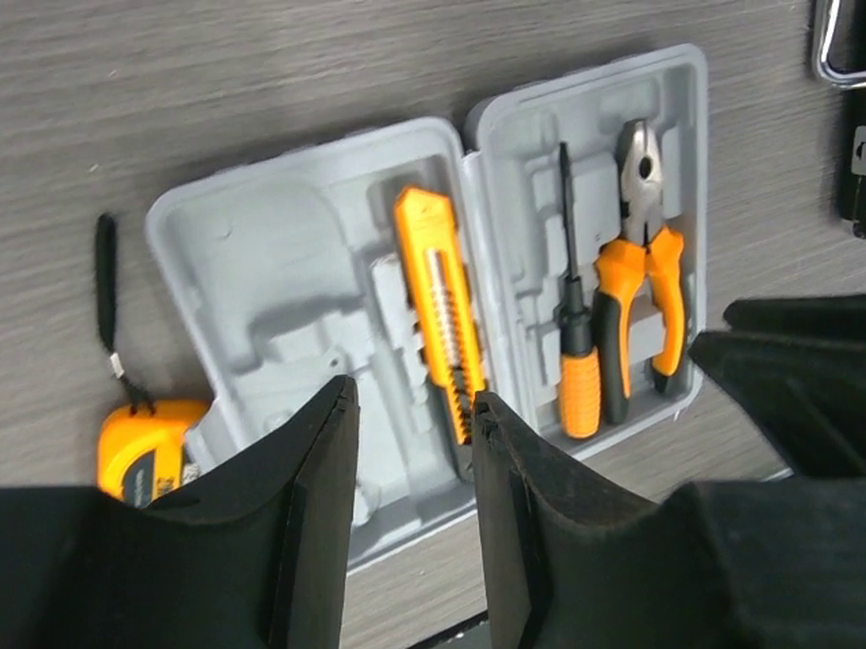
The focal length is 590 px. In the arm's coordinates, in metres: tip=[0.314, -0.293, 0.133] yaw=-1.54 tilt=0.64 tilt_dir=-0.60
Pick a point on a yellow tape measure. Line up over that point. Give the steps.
Yellow tape measure: at (144, 446)
Where the gripper would land: (310, 282)
Gap right in the picture: about -0.073 m
Gap up in the picture: about -0.056 m
Picture right, in the arm's axes = (cos(yaw), sin(yaw)) = (cos(-1.54), sin(-1.54)) = (0.031, -1.000)
Picture up, in the arm's axes = (-sin(yaw), cos(yaw)) = (1.000, 0.031)
Move = gap right * picture right + gap up * picture up = -0.073 * (0.031, -1.000) + (-0.056) * (1.000, 0.031) = (-0.058, 0.071) m
New position = tip + move = (0.314, -0.293) + (-0.058, 0.071) = (0.256, -0.222) m
Distance to move = sqrt((-0.058)^2 + 0.071^2) = 0.092 m
Lined up already (within 0.02 m)? 0.092 >= 0.02, so no
